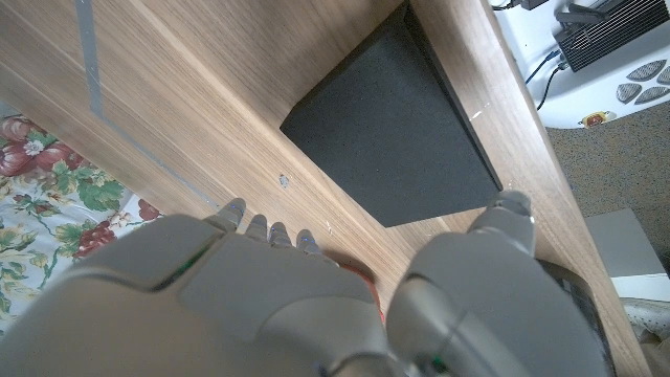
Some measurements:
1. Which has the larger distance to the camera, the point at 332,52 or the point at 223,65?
The point at 223,65 is the more distant one.
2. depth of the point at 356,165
Somewhere near 22.6 centimeters.
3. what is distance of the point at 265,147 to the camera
29.7 centimeters or so.
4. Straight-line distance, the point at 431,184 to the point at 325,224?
I'd say 19.9 centimeters.
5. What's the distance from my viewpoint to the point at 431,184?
The point at 431,184 sits about 21.8 centimeters away.
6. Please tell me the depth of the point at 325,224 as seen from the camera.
37.7 centimeters, roughly.
